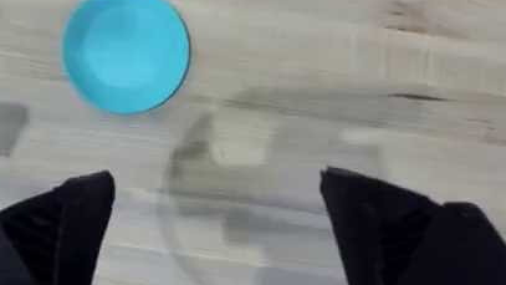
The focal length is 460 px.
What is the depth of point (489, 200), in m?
0.43
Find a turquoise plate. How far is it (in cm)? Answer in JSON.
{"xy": [124, 39], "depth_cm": 41.3}
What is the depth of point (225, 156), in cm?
42.5
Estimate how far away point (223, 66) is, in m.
0.42
